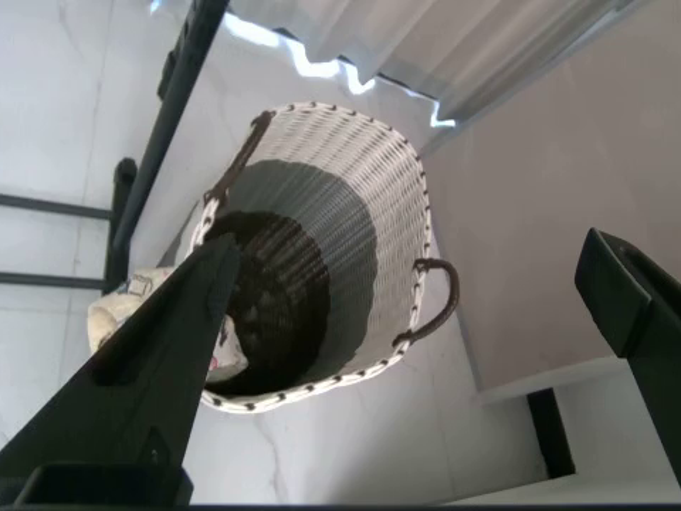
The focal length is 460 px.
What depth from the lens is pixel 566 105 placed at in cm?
115.4

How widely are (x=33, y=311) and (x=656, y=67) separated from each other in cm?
135.9

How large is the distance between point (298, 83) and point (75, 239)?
29.60 inches

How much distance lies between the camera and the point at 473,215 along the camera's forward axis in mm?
1334

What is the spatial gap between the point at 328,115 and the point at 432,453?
2.744ft

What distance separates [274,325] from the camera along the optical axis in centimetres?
96.7

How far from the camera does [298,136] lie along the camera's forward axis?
721 mm

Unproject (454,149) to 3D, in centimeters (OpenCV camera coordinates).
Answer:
(36.2, -33.4, 142.2)

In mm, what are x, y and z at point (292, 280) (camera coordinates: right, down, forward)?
(-98, 52, 985)

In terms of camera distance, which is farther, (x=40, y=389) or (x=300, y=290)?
(x=300, y=290)

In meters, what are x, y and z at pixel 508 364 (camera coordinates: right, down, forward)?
(0.448, 0.288, 1.186)

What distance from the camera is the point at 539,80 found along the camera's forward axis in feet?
4.008

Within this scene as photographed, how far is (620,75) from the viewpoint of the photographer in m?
1.055

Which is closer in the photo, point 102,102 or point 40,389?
point 40,389

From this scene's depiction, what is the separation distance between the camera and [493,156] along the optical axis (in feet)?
4.293

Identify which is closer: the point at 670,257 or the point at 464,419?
the point at 670,257

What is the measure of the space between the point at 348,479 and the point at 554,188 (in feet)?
2.828

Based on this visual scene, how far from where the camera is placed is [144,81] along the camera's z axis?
105.3 centimetres

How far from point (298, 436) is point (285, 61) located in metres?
1.006

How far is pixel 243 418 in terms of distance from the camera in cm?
89.9

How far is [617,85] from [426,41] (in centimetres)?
59.7
